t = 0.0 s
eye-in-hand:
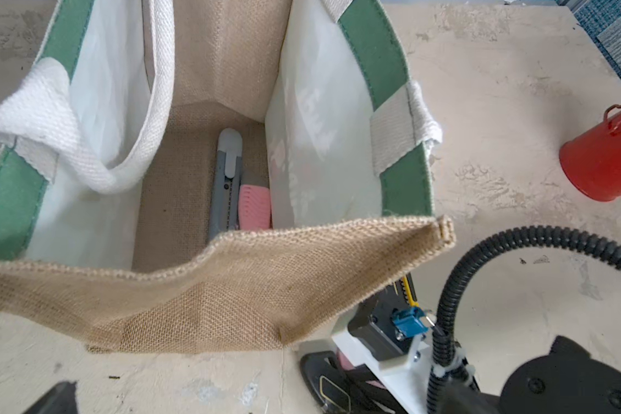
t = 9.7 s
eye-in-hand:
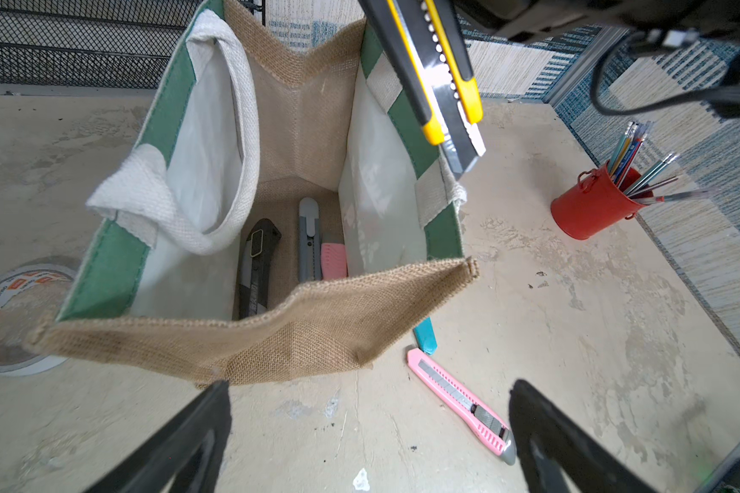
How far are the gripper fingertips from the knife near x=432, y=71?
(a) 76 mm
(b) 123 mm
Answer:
b
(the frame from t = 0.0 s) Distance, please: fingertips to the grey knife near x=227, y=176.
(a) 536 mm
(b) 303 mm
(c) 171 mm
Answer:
b
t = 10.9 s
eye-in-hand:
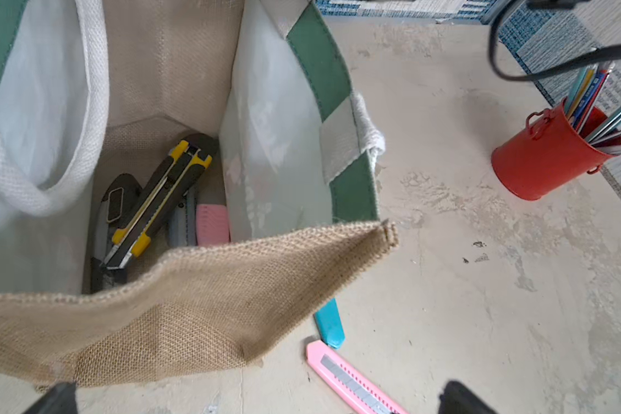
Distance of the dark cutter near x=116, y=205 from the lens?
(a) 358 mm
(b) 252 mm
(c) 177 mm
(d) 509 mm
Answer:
a
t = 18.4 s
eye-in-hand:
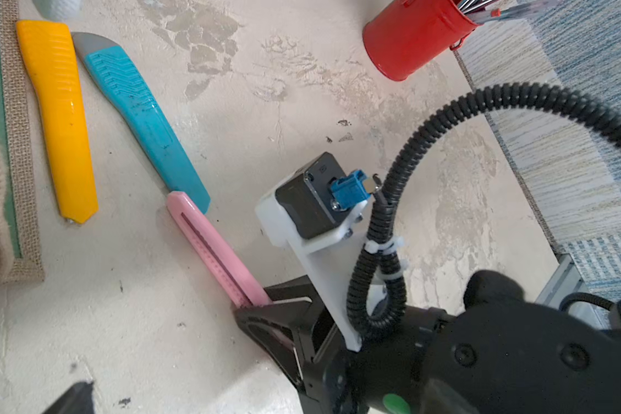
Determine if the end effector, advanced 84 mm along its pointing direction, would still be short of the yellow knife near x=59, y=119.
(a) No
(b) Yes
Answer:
b
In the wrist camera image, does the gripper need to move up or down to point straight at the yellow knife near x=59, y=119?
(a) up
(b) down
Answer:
a
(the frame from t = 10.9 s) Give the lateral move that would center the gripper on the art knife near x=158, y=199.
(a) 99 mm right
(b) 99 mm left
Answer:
b
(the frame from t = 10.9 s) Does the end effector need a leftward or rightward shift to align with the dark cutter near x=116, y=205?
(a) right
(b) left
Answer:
b
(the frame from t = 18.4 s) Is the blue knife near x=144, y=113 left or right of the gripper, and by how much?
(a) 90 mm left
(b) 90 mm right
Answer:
a
